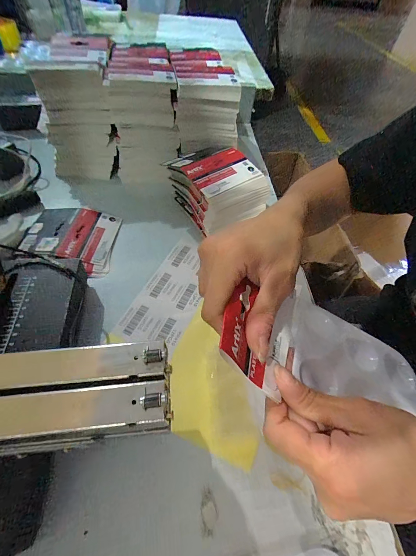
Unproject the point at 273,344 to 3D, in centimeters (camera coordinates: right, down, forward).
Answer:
(4.8, 4.9, 19.3)

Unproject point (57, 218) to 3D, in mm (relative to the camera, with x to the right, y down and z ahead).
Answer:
(-234, -93, 411)

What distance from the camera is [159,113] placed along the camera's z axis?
0.430m

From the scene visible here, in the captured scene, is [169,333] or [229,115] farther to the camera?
[229,115]

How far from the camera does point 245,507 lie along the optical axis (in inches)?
9.16

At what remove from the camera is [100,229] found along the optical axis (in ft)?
1.343

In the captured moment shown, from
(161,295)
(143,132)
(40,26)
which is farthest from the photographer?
(40,26)

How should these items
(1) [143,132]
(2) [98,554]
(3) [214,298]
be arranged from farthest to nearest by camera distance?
(1) [143,132]
(2) [98,554]
(3) [214,298]

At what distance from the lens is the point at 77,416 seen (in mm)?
168

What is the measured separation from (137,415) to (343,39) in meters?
0.941

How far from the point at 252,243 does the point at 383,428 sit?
129mm

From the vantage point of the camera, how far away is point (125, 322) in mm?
327

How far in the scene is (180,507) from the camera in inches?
9.10

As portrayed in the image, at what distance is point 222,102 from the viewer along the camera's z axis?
423mm

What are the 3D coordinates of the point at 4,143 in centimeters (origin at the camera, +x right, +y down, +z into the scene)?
(-35.8, -23.7, 46.3)

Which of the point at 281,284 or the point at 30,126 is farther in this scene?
the point at 30,126

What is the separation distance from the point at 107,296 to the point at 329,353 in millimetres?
267

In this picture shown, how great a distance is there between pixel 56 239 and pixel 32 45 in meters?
0.593

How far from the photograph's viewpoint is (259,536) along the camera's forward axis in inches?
8.65

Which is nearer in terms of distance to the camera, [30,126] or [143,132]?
[143,132]

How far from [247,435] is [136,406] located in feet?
0.485

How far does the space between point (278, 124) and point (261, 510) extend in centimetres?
82.4

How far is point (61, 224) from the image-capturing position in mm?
400
